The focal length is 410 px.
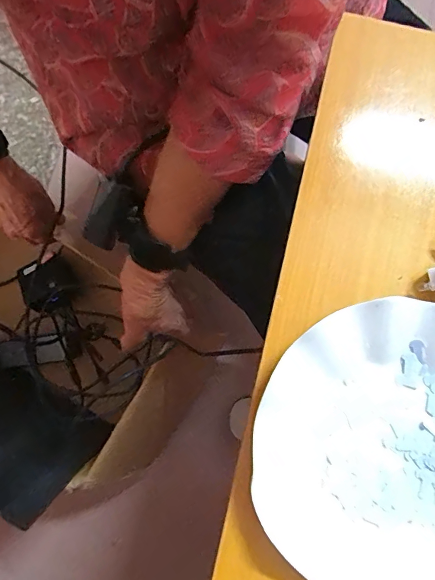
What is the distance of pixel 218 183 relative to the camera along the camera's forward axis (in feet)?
1.124

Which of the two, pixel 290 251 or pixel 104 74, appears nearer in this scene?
pixel 290 251

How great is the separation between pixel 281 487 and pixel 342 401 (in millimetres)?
66

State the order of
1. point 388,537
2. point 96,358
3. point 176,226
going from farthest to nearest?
point 96,358 → point 176,226 → point 388,537

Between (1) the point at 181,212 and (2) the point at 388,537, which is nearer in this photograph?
(2) the point at 388,537

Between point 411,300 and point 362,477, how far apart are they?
118 mm

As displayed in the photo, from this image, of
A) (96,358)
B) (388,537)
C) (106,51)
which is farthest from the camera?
(96,358)

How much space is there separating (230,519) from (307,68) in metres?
0.302

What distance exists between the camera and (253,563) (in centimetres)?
25.7

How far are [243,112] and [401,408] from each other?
23.1cm

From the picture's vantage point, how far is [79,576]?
718mm

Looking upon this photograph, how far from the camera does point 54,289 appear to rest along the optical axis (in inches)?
27.02

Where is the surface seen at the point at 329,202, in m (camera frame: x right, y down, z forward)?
(0.083, -0.065, 0.294)

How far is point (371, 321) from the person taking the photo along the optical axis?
0.847 ft

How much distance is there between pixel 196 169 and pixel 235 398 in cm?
52.6

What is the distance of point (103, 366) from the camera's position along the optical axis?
2.235ft

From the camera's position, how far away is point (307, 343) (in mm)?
257

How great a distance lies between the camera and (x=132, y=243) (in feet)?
1.303

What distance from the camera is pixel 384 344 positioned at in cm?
26.3

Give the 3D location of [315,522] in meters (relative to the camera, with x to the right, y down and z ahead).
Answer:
(0.060, 0.141, 0.247)

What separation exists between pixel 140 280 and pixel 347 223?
20.7 cm

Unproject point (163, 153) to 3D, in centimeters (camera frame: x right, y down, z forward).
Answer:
(-4.5, -11.8, 35.0)

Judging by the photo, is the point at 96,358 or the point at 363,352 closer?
the point at 363,352
